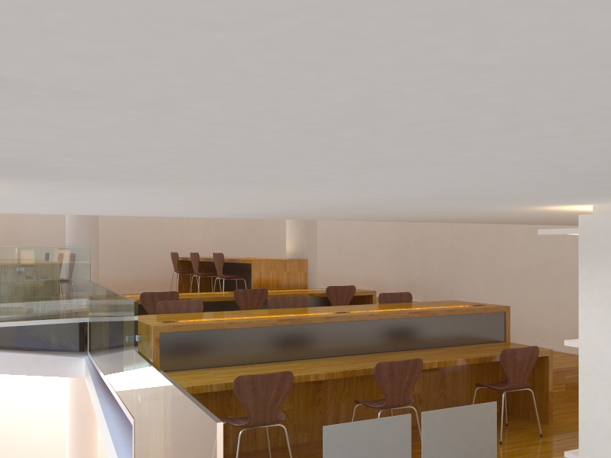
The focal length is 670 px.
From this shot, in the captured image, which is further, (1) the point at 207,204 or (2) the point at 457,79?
(1) the point at 207,204

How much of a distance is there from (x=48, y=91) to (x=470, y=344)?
5500mm

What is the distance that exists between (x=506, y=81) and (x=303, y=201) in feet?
4.12

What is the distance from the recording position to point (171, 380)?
3341mm

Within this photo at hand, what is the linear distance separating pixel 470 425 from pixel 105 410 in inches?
138

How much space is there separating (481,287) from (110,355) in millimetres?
4682

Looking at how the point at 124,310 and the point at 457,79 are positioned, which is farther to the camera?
the point at 124,310

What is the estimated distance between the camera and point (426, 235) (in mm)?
9241

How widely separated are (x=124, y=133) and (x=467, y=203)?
4.20ft

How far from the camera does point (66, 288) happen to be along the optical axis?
7.15m

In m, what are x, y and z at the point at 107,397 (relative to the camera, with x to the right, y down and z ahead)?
(-1.76, 1.50, 5.94)

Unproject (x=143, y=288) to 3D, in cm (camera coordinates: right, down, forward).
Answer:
(-272, 100, 1121)

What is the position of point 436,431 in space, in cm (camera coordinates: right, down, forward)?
(61, 95, 309)

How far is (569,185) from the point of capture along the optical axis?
1.33 m

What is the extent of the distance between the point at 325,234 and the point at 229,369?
7.32 m

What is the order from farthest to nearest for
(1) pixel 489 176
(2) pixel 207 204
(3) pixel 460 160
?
1. (2) pixel 207 204
2. (1) pixel 489 176
3. (3) pixel 460 160

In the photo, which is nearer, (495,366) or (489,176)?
(489,176)

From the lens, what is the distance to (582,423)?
189 cm

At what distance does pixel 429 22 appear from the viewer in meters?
0.37

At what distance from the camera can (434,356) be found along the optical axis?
5057 mm

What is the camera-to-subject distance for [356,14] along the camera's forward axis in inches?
14.2

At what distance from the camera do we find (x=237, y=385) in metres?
3.85

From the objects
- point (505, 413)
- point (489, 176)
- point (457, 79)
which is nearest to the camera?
point (457, 79)
